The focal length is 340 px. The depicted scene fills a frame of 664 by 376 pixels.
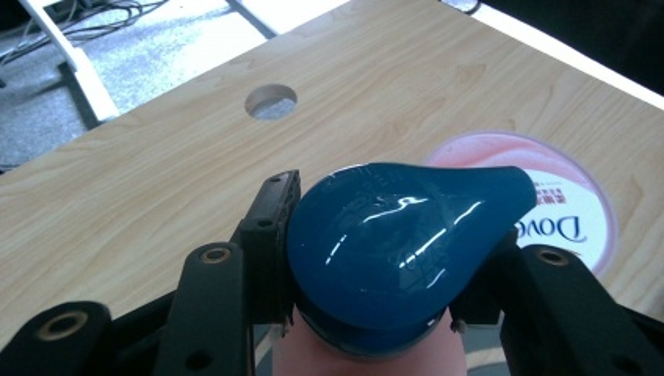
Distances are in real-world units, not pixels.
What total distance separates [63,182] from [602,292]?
0.354 meters

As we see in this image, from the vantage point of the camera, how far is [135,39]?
144.8 centimetres

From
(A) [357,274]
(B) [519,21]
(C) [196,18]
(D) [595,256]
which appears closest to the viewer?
(A) [357,274]

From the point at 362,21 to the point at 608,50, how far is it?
3.289 ft

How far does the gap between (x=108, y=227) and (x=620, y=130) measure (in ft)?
1.380

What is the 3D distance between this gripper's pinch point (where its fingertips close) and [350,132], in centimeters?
19.3

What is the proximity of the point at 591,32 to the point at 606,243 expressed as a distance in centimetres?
117.3

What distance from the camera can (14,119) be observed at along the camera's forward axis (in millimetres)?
1226

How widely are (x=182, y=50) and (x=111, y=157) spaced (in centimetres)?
128.5

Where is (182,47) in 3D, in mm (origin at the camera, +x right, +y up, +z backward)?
(-618, 580, -1393)

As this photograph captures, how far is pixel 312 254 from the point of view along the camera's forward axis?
7.7 cm

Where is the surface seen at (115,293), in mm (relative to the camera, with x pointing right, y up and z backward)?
(-147, -71, -228)

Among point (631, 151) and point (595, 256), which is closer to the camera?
point (595, 256)

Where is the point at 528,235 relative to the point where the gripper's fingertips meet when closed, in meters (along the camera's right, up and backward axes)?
(0.083, -0.015, -0.046)

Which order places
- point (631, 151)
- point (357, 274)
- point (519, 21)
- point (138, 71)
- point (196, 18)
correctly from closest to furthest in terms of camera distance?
point (357, 274) → point (631, 151) → point (519, 21) → point (138, 71) → point (196, 18)

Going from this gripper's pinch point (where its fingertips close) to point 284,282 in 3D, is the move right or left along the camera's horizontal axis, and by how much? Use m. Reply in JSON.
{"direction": "left", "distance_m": 0.021}

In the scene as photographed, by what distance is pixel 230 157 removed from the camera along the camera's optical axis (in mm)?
289

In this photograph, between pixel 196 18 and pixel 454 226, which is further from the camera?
pixel 196 18

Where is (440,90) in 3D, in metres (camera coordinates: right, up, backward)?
(0.102, 0.093, -0.320)

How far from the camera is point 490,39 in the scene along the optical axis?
14.11 inches

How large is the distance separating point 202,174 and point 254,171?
0.043 meters

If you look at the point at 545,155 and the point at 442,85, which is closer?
the point at 545,155

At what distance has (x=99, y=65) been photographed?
136.4 cm

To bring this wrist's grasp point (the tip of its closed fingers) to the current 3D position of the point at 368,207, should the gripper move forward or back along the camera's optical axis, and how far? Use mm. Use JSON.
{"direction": "back", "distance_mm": 34}

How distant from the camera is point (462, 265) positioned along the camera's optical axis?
0.075 meters

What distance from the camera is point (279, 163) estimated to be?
282 mm

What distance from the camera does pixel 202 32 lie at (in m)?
1.451
